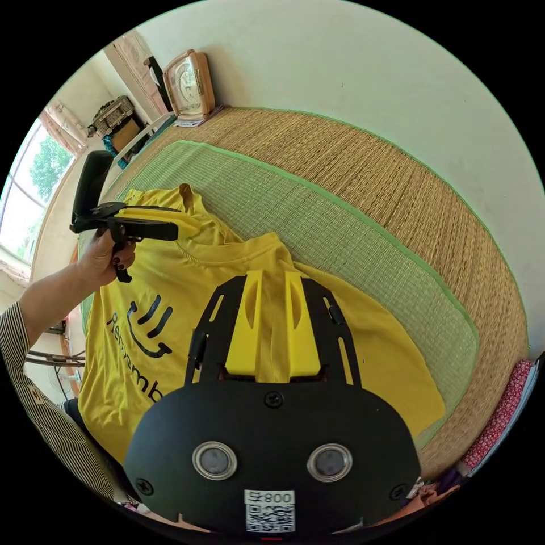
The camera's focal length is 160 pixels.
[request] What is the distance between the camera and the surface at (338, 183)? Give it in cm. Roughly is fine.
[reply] 23 cm
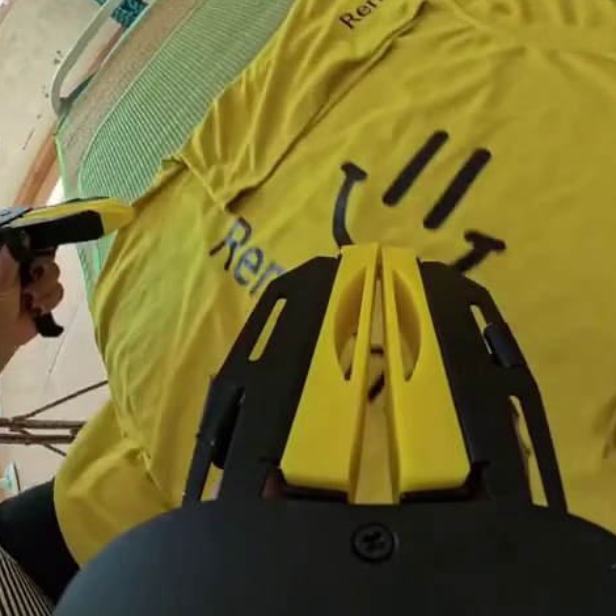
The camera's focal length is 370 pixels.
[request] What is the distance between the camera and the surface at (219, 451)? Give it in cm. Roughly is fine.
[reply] 7 cm
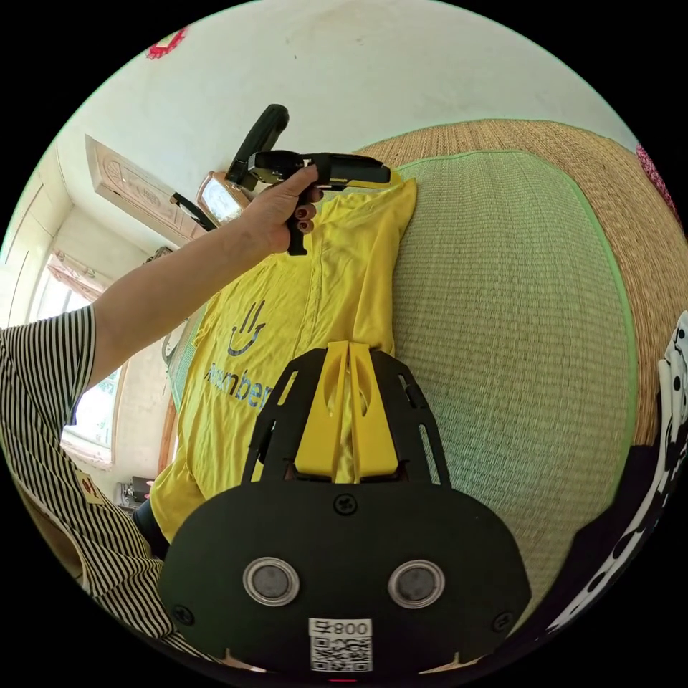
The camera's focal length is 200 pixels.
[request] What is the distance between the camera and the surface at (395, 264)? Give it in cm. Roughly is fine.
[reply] 20 cm
